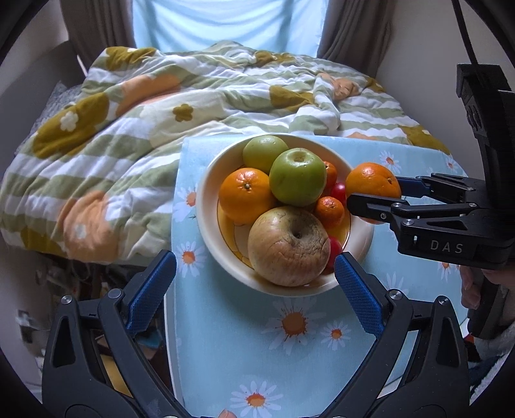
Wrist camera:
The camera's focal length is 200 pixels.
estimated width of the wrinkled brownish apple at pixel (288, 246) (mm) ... 70
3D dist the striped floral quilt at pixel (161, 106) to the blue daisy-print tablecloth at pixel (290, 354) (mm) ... 680
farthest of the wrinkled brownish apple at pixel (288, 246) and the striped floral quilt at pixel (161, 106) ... striped floral quilt
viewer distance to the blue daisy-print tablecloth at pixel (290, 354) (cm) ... 15.2
